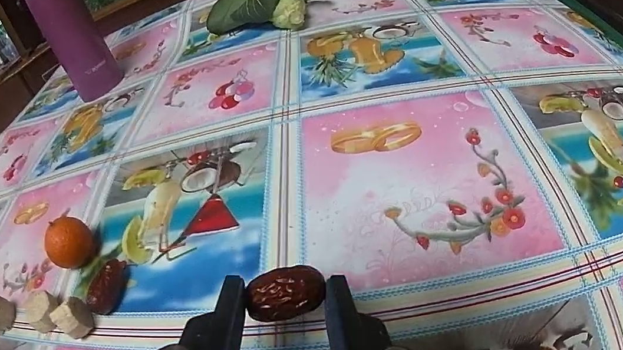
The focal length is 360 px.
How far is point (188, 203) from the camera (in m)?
0.214
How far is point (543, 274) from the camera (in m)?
0.123
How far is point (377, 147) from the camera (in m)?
0.202
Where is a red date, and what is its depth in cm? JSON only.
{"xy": [285, 296], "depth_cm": 11.9}
